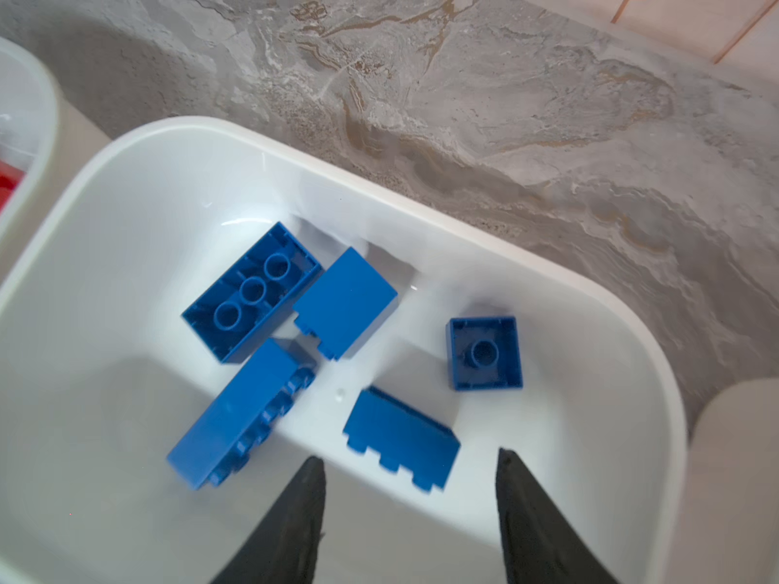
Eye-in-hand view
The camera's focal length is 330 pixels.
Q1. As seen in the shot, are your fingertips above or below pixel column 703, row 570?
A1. Above.

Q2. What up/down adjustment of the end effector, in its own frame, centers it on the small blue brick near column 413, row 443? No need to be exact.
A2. 3 cm down.

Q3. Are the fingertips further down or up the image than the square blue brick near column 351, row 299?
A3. Down.

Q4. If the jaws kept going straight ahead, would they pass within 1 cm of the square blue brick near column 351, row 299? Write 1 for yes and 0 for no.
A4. 0

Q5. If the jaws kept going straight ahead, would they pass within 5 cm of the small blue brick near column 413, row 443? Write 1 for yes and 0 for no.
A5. 1

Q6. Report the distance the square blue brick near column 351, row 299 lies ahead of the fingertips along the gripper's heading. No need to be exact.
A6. About 7 cm.

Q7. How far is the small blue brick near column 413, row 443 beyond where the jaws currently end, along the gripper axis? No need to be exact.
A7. About 3 cm.

